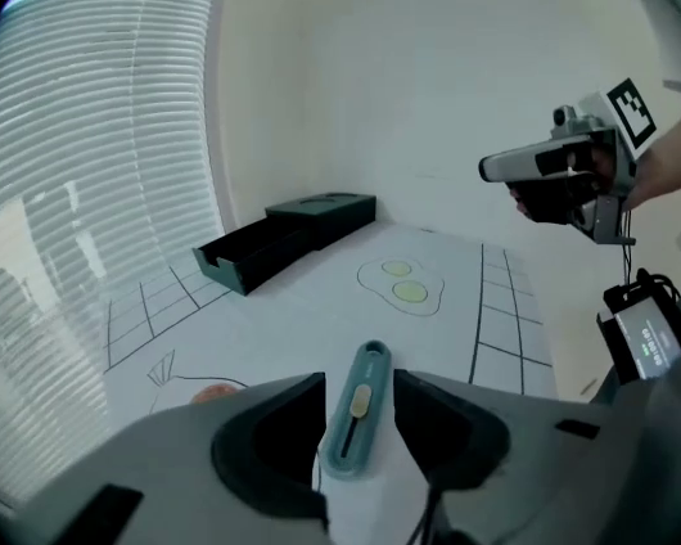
Prompt: does the table at (265, 320) exceed 40 cm in distance from the camera
[a] Yes
[b] No
Response: [b] No

Prompt: Hey, which is nearer the camera, pixel (260, 361) or pixel (248, 162)?
[a] pixel (260, 361)
[b] pixel (248, 162)
Response: [a] pixel (260, 361)

Prompt: Quick one: depth of pixel (389, 369)?
[a] 7.9 cm
[b] 14.8 cm
[c] 2.3 cm
[d] 4.3 cm
Response: [b] 14.8 cm

Prompt: More than 20 cm between the camera and pixel (380, 449)?
[a] Yes
[b] No
Response: [b] No

Prompt: Depth estimate for pixel (355, 453), please.
[a] 9.3 cm
[b] 13.0 cm
[c] 6.6 cm
[d] 4.7 cm
Response: [a] 9.3 cm

Prompt: Quick one: pixel (190, 293) nearer the lens than pixel (419, 392)?
[a] Yes
[b] No
Response: [b] No

Prompt: Please determine how far apart pixel (380, 449) and the table at (265, 320) are.
[a] 16.6 cm
[b] 9.3 cm
[c] 5.2 cm
[d] 2.9 cm
Response: [a] 16.6 cm

